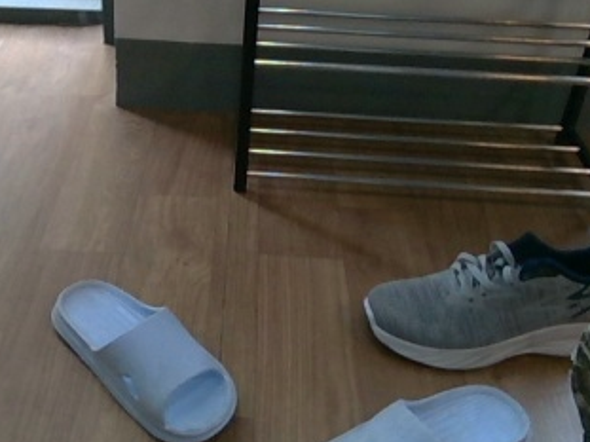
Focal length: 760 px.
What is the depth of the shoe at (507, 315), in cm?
76.0
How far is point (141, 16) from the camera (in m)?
1.152
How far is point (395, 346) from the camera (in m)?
0.760
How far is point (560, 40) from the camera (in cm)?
108.1
